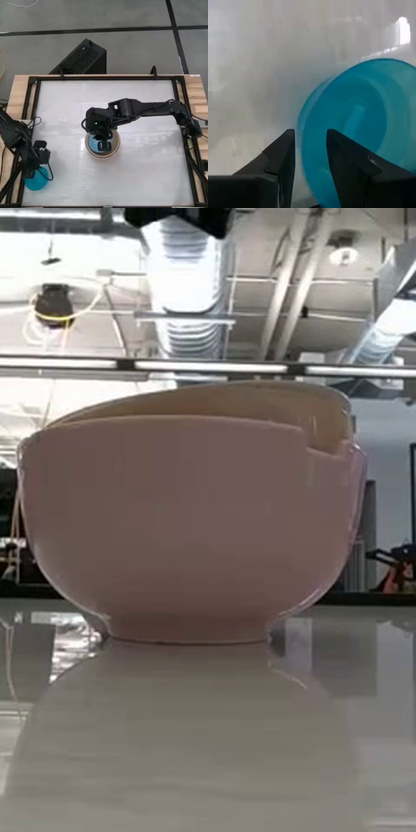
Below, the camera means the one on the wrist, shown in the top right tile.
Question: How far do the arm's fingertips sit from the teal bowl at pixel (378, 115), in mm?
Answer: 70 mm

